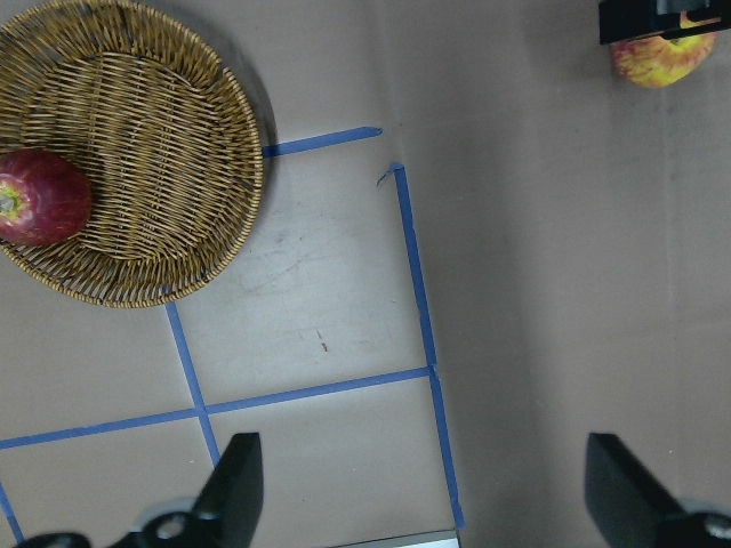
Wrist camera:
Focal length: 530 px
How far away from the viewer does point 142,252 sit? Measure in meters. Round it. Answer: 0.48 m
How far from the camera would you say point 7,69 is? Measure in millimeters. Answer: 423 mm
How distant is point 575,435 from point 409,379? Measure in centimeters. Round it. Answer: 18 cm
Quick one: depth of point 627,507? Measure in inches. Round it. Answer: 5 in
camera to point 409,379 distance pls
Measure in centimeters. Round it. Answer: 52 cm
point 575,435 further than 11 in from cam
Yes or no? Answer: yes
